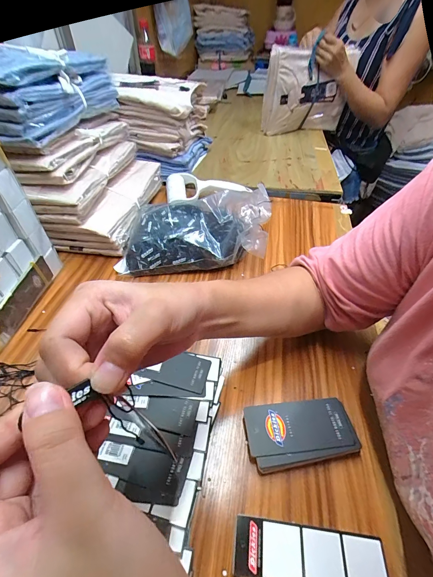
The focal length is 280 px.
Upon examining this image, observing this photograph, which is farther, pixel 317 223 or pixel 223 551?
pixel 317 223

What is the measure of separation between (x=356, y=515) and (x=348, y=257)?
24.3 cm

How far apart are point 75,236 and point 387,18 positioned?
107.1 cm

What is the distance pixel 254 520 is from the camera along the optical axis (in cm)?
23.9

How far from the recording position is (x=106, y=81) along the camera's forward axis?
21.01 inches

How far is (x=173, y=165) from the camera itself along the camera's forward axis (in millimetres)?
653

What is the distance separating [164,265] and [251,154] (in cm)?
52.5

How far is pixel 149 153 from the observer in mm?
638

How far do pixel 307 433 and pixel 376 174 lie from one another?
1154 millimetres

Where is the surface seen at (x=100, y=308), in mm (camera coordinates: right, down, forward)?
(-65, 11, 157)

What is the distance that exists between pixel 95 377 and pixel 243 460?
225 mm

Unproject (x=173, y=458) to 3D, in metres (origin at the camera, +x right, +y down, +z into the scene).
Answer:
(-0.043, 0.167, 0.274)

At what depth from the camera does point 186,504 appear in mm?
251

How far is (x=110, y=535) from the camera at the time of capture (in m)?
0.090

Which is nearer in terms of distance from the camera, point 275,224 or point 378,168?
point 275,224

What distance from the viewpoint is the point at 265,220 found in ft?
1.566

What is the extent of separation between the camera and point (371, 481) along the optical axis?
274 mm

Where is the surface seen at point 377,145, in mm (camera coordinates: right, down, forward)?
(598, -533, 1034)

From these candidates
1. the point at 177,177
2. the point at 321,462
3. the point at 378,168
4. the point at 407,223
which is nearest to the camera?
the point at 407,223

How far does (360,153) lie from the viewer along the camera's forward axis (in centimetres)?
101.7

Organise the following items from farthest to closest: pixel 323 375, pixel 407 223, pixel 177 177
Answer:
pixel 177 177 → pixel 323 375 → pixel 407 223

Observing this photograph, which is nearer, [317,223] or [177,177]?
[317,223]

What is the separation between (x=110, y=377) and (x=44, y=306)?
0.363 meters
